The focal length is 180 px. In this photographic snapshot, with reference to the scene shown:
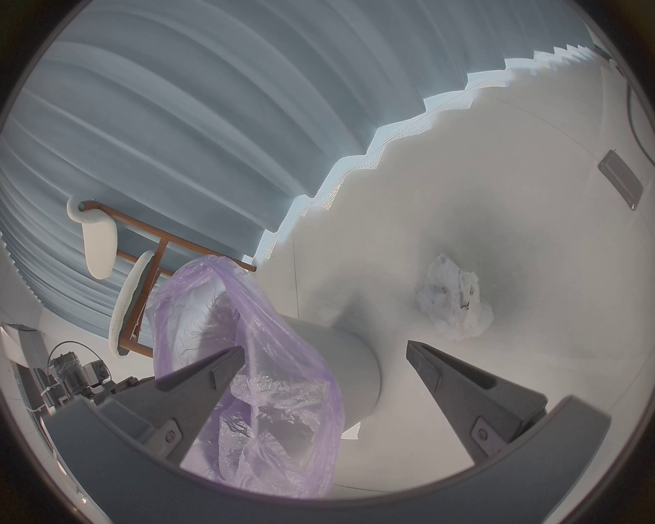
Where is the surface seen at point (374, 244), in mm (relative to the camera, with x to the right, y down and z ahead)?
(107, -40, 392)

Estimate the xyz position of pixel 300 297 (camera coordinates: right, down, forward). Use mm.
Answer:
(-76, 102, 493)

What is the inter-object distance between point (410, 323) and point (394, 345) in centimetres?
4.7

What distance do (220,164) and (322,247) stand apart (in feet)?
1.452

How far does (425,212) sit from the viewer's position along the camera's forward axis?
33.3 centimetres

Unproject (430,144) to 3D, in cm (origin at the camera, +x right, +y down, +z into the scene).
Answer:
(28.2, -32.2, 38.1)

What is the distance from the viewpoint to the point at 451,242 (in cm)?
27.4

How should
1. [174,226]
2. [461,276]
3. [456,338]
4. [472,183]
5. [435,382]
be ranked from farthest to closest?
[174,226], [472,183], [456,338], [461,276], [435,382]

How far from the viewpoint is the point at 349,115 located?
417mm

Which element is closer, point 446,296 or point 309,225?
point 446,296

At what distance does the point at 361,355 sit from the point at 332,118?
579 millimetres

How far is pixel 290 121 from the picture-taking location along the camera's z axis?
448mm

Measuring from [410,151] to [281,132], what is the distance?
38.4 cm

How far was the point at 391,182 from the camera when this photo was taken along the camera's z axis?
43.0 cm

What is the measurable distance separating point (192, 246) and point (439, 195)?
819 mm

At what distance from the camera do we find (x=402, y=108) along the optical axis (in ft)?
1.333

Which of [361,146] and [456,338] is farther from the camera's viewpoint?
[361,146]

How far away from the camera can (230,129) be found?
1.197ft

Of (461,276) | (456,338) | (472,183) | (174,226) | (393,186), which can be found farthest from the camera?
(174,226)

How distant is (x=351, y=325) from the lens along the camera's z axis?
350mm

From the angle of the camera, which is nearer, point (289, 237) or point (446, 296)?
point (446, 296)

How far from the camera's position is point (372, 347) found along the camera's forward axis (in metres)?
0.299

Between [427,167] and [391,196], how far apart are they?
12.0cm
